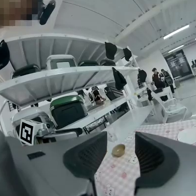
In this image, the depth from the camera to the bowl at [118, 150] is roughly 53.5 cm.
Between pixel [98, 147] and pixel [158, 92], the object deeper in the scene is pixel [158, 92].
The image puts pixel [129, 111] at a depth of 162.5 cm.
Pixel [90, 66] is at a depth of 70.2 cm.
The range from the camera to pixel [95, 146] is 8.8 cm.
